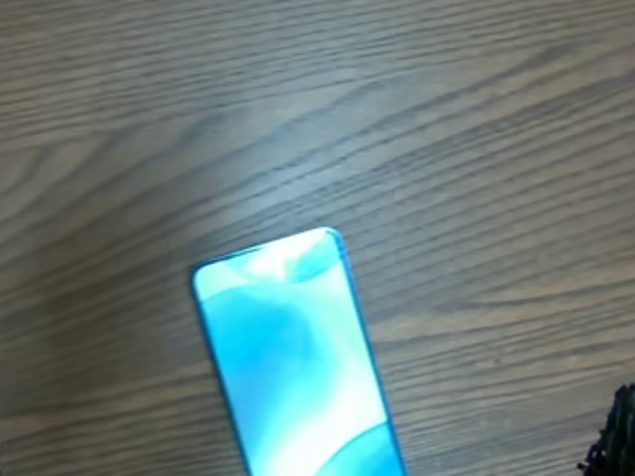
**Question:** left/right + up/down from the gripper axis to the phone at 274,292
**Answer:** Shift 0.2 cm left and 8.2 cm down.

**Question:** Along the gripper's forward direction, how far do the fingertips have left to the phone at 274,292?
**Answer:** 17.7 cm in the pointing direction.

